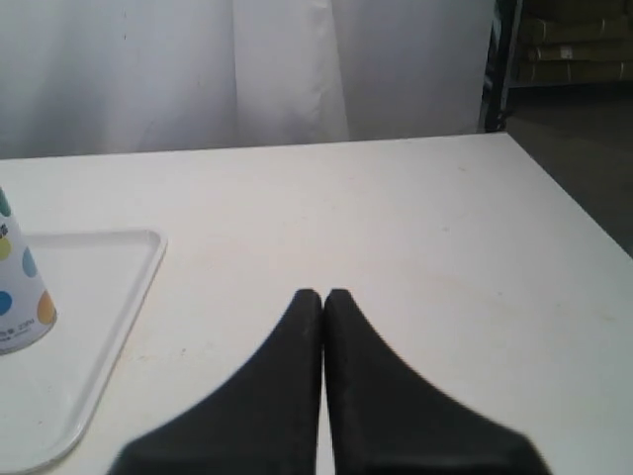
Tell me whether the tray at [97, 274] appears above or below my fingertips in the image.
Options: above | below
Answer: above
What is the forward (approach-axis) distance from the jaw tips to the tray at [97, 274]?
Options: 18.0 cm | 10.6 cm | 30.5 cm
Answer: 30.5 cm
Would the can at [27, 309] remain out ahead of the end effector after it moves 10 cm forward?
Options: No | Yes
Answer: Yes
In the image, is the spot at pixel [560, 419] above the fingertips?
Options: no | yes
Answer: no
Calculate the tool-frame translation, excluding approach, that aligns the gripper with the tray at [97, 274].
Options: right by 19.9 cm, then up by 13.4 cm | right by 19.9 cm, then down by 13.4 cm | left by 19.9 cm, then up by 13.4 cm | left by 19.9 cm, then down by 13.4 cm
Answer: left by 19.9 cm, then down by 13.4 cm
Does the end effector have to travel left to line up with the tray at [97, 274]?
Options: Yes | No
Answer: Yes
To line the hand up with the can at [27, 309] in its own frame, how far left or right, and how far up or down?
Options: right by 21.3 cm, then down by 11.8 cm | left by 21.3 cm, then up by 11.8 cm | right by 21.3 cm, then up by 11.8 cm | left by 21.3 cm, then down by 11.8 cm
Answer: left by 21.3 cm, then down by 11.8 cm
